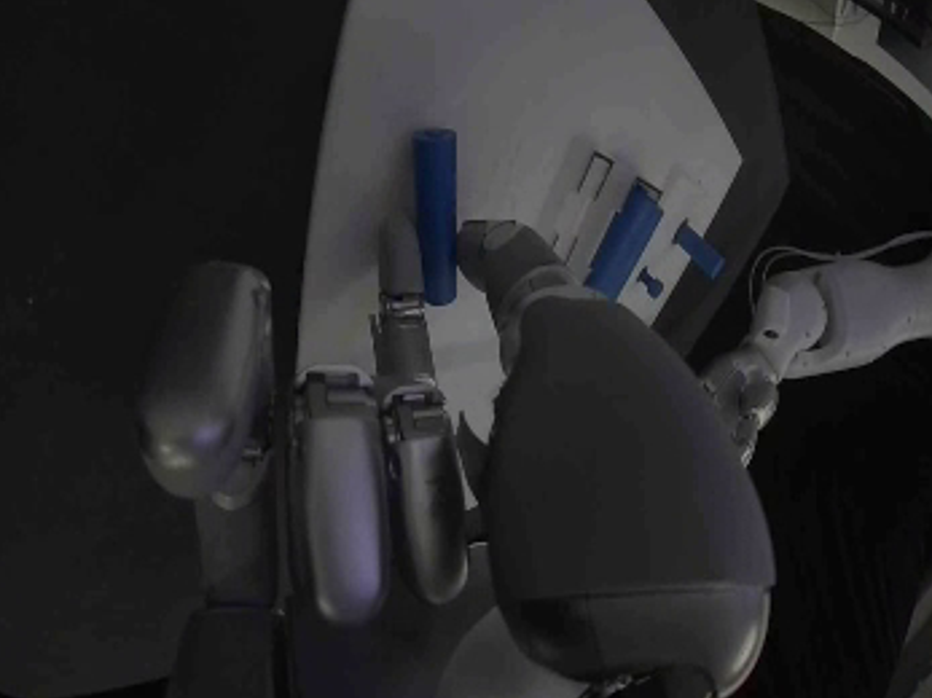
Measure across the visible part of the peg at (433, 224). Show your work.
True span ≈ 5.7 cm
Edges: (433, 130), (433, 304)
Span in the image = 304 - 130 = 174 px
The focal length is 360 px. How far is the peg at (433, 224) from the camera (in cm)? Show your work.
Distance from the camera = focal length · true span / span in the image = 360 · 5.7 / 174 = 11.8 cm
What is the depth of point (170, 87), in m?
0.068
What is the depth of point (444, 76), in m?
0.108
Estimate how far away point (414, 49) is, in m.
0.098
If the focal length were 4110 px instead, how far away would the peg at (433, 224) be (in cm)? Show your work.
Distance from the camera = focal length · true span / span in the image = 4110 · 5.7 / 174 = 134.6 cm
